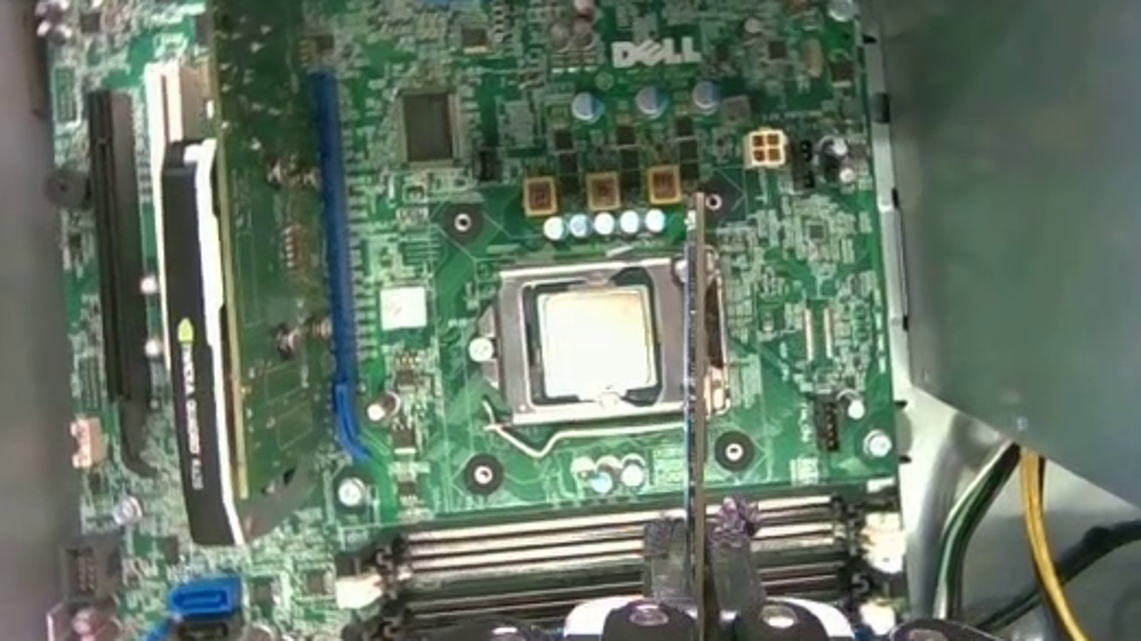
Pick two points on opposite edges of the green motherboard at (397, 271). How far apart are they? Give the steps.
Actual size ≈ 24.1 cm
Opposite edges: (66, 281), (878, 258)
Size in the image = sqrt((878 - 66)^2 + (281 - 258)^2) = 812 px
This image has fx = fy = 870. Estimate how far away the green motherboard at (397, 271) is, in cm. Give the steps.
Distance = focal length * actual size / size in the image = 870 * 24.1 / 812 = 25.8 cm
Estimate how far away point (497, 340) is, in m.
0.25
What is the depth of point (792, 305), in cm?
25.9
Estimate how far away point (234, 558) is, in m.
0.25
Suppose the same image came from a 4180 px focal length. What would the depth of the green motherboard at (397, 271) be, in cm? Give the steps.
Distance = focal length * actual size / size in the image = 4180 * 24.1 / 812 = 124.1 cm
